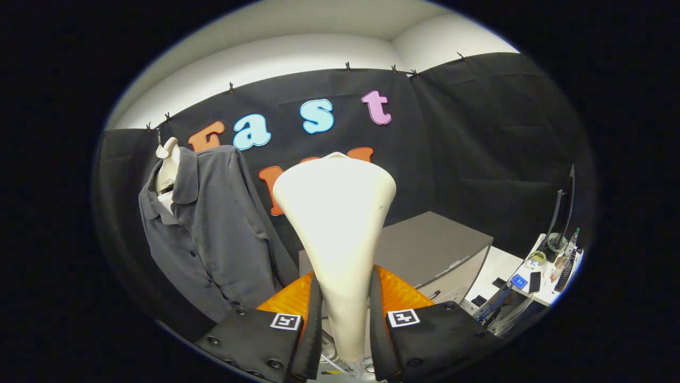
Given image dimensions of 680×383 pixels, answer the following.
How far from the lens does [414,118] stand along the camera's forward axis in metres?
1.109

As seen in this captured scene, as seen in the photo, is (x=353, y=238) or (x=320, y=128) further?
(x=320, y=128)

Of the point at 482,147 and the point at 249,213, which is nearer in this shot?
the point at 249,213

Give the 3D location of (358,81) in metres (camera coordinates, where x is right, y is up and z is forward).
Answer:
(0.103, 0.955, 0.965)

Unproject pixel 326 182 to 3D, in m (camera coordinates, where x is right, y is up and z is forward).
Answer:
(-0.013, 0.013, 0.123)

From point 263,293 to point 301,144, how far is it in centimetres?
89.7

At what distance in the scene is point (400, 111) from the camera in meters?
1.079

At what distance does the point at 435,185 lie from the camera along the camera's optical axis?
123.6cm

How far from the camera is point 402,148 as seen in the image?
1.144 m

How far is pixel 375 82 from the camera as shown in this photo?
3.254 ft

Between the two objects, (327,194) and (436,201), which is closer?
(327,194)

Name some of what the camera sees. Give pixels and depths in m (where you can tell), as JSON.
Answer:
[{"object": "white mannequin torso", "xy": [168, 165]}, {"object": "cream garment steamer", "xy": [337, 223], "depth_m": 0.117}, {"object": "grey cabinet", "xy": [435, 250], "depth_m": 0.443}, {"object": "white table", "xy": [504, 276]}, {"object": "dark grey button shirt", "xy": [212, 234], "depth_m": 0.301}, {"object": "monitor", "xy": [566, 207]}]

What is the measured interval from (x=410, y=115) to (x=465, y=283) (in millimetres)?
1249

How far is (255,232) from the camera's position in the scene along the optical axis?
0.312 meters

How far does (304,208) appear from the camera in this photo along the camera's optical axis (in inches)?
4.78

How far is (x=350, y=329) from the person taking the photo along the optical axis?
0.112m

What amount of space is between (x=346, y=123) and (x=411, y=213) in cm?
87.9

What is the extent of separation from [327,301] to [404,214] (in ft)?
4.084
